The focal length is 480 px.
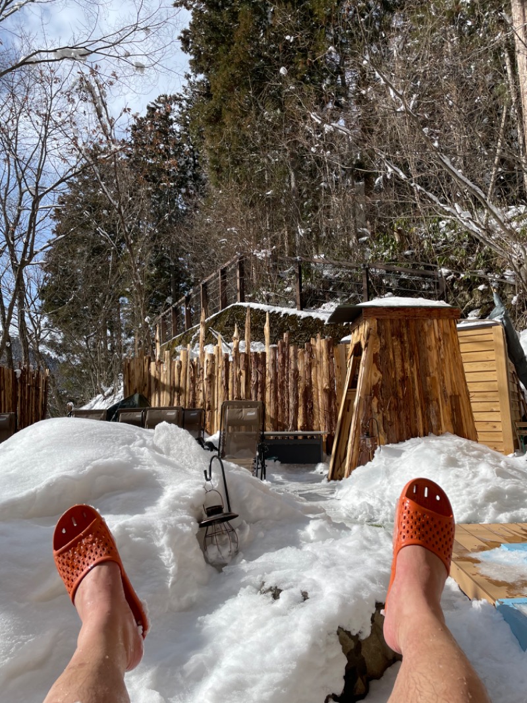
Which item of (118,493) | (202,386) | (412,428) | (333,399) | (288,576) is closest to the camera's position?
(288,576)

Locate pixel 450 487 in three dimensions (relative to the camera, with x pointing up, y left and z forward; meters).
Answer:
(-1.17, -1.60, 4.16)

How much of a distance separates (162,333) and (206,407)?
43.3 feet

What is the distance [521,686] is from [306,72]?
18.3 metres

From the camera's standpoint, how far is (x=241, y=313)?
13.1 metres

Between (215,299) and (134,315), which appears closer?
(215,299)

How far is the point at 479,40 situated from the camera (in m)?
11.3

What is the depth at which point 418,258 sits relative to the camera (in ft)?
45.8

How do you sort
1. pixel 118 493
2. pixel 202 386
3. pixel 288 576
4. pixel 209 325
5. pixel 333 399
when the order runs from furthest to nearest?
pixel 209 325
pixel 202 386
pixel 333 399
pixel 118 493
pixel 288 576

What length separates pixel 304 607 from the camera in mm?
1935

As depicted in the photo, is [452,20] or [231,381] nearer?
[231,381]

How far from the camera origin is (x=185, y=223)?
20.9 meters

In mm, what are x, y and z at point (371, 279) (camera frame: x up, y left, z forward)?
(2137, -3190, 14359)

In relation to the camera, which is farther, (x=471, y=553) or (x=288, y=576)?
(x=471, y=553)

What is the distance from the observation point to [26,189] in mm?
11930

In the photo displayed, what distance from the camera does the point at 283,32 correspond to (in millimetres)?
16969

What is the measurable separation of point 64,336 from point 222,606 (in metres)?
22.4

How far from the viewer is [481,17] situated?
12.3m

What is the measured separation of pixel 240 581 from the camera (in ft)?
7.42

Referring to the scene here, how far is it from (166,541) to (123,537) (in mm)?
209

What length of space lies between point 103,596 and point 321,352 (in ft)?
20.5

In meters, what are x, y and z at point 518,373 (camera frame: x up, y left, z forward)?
(-0.35, -4.01, 7.62)

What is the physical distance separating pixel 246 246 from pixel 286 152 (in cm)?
359
